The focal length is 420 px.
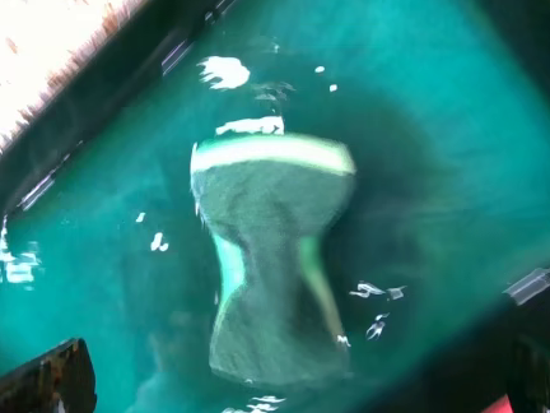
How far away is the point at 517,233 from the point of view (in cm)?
16.7

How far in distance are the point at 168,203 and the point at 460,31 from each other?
128 millimetres

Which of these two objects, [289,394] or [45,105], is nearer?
[45,105]

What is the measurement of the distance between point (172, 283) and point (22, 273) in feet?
0.202

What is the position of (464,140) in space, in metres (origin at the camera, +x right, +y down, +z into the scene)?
(0.075, -0.026, 0.159)

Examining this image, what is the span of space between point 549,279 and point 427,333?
5.8 cm

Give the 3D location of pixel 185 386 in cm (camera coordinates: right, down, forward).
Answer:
(-4.1, 8.2, 18.8)

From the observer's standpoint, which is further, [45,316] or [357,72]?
[45,316]

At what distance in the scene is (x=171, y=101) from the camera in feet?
0.517

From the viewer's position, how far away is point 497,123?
15.6cm

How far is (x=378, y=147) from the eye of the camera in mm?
160

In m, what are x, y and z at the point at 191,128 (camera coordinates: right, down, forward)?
(-0.031, -0.030, 0.160)

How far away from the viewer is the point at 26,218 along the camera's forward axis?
17.0 centimetres

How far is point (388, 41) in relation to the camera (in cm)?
15.0

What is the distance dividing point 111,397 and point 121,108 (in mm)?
128

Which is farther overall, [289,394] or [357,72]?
[289,394]

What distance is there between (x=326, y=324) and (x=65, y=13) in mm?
156

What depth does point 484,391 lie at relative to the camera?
0.612ft

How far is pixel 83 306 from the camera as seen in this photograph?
0.179 m

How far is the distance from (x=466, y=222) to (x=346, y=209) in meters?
0.051

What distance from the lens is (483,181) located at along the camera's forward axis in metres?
0.162
